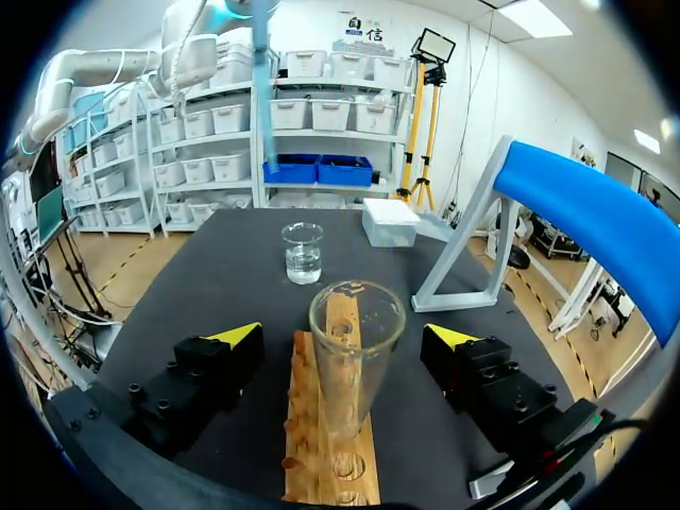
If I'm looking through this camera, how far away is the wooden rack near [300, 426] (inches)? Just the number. 6.2
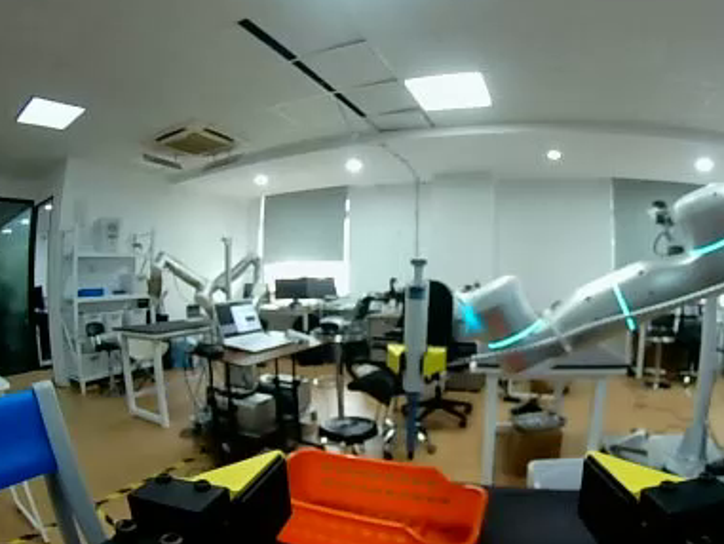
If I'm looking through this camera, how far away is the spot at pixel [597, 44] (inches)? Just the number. 76.5
